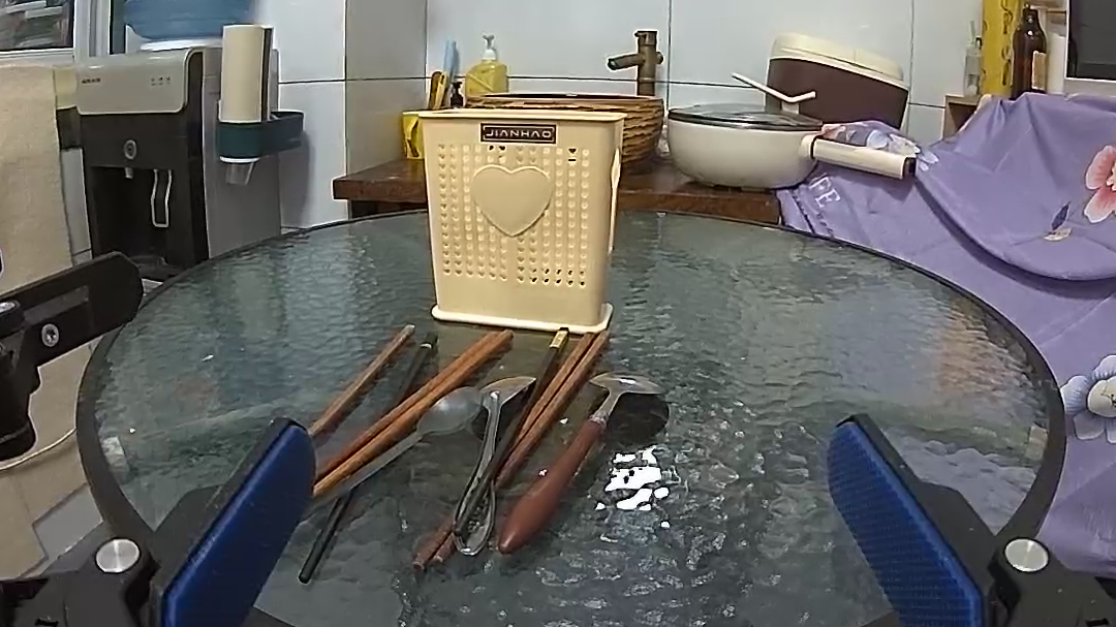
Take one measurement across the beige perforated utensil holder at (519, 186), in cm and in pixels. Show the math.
True size ≈ 13.3 cm
Edges: (429, 214), (611, 222)
Apparent size = √((611 - 429)² + (222 - 214)²) = 182 px
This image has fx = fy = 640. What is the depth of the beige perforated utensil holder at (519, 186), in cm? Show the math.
Depth = focal length × true size / apparent size = 640 × 13.3 / 182 = 46.8 cm
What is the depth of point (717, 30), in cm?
138.1
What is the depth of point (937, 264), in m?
0.812
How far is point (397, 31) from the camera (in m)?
1.332
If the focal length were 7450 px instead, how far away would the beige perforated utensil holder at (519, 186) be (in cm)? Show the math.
Depth = focal length × true size / apparent size = 7450 × 13.3 / 182 = 544.4 cm
